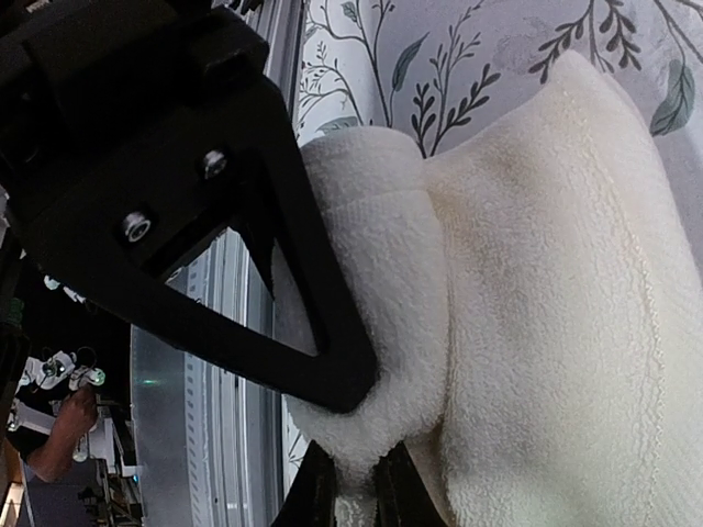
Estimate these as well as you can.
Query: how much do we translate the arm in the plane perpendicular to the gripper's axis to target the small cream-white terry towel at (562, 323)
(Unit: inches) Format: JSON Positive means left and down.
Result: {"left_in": -1.8, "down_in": -1.7}
